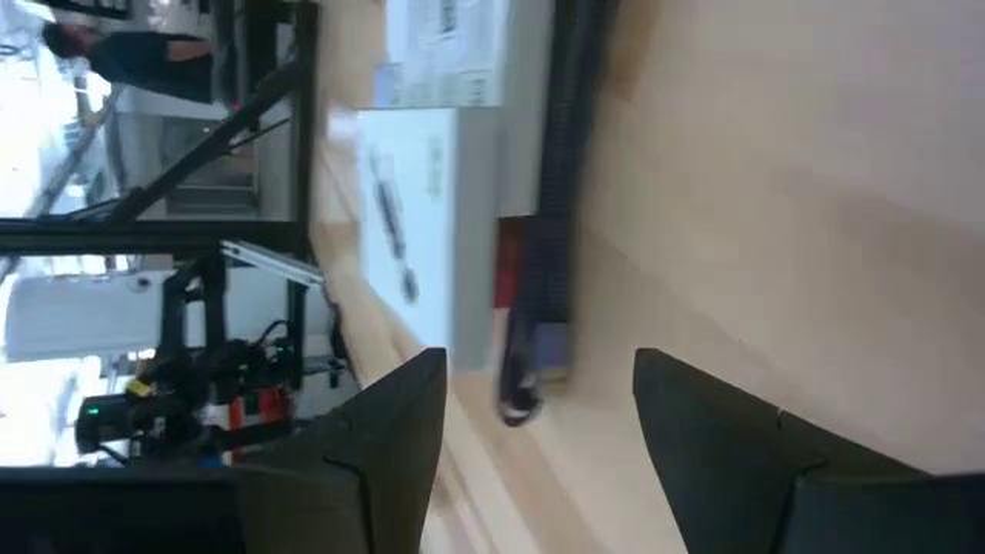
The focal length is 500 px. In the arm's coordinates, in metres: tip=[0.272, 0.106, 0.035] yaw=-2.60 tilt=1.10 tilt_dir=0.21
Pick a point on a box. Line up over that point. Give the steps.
Box: pixel (428, 148)
Spot straight below the gripper: (706, 345)
Error right in the image ≈ -0.061 m
Error up in the image ≈ 0.058 m
Image right, in the arm's axes = (cos(yaw), sin(yaw)) = (cos(-2.60), sin(-2.60)) = (-0.857, -0.516)
Image up, in the arm's axes = (-sin(yaw), cos(yaw)) = (0.516, -0.857)
Move = error right · image right + error up · image up = -0.061 · (-0.857, -0.516) + 0.058 · (0.516, -0.857) = (0.082, -0.018) m
Target = tip + move = (0.272, 0.106) + (0.082, -0.018) = (0.354, 0.088) m
Distance to move = √(0.082² + (-0.018)²) = 0.084 m
Lined up before moving (within 0.02 m)? 0.084 ≥ 0.02, so no
